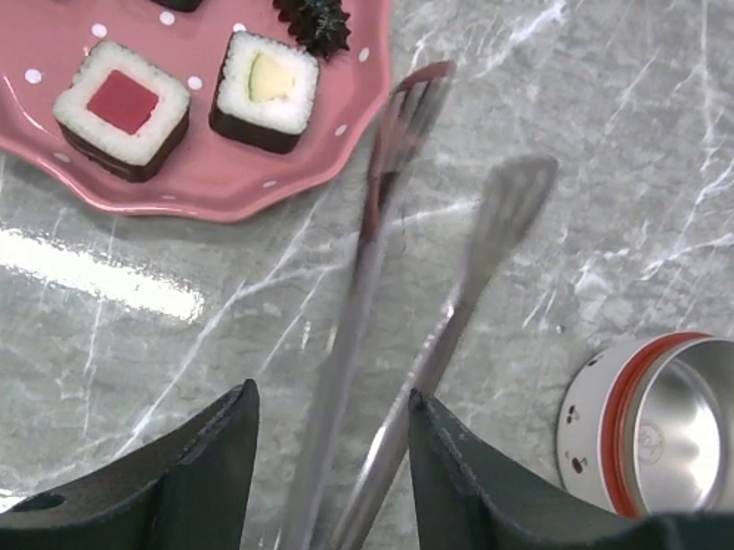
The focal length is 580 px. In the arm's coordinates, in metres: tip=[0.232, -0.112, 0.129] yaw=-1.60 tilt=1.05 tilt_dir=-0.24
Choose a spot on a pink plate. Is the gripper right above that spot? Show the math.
Pink plate: pixel (11, 43)
Where the gripper would land: (252, 402)
Gap right in the image ≈ -0.107 m
Gap up in the image ≈ 0.146 m
Image right, in the arm's axes = (cos(yaw), sin(yaw)) = (cos(-1.60), sin(-1.60)) = (-0.029, -1.000)
Image up, in the arm's axes = (-sin(yaw), cos(yaw)) = (1.000, -0.029)
Move = gap right · image right + gap up · image up = -0.107 · (-0.029, -1.000) + 0.146 · (1.000, -0.029) = (0.149, 0.103) m
Target = tip + move = (0.232, -0.112) + (0.149, 0.103) = (0.381, -0.009) m
Length of the move = √(0.149² + 0.103²) = 0.181 m
Lined up (within 0.02 m)? 0.181 ≥ 0.02, so no
